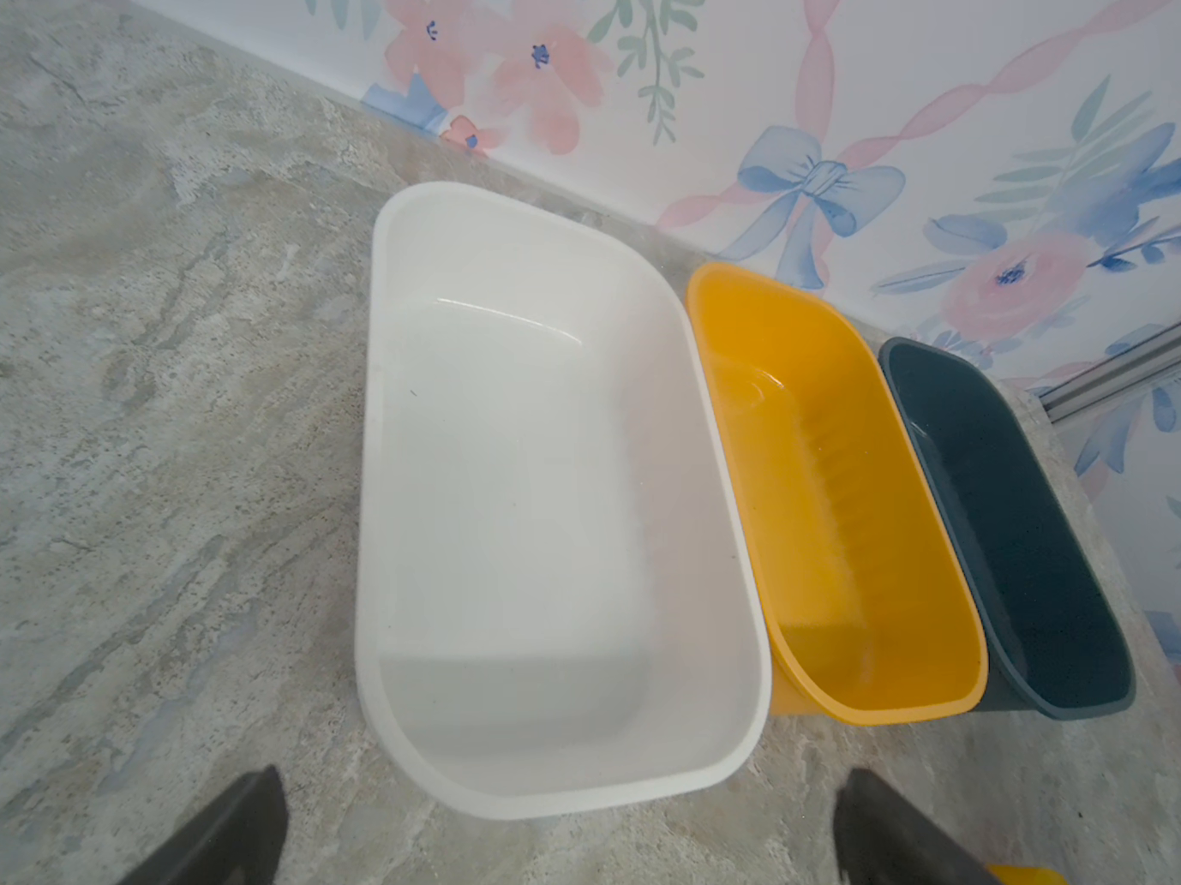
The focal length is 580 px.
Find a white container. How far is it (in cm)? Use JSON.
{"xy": [563, 659], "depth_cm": 26.2}
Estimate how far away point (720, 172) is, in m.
0.445
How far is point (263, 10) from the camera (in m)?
0.337
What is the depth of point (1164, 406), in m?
0.647
